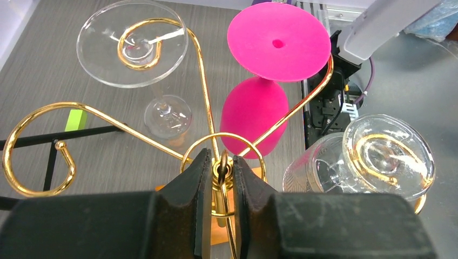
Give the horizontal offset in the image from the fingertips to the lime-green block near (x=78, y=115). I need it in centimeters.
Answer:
left 30.4 cm
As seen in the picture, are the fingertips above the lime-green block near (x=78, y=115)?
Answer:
no
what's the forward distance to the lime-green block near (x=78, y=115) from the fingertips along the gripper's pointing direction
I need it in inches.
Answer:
~9.7 in
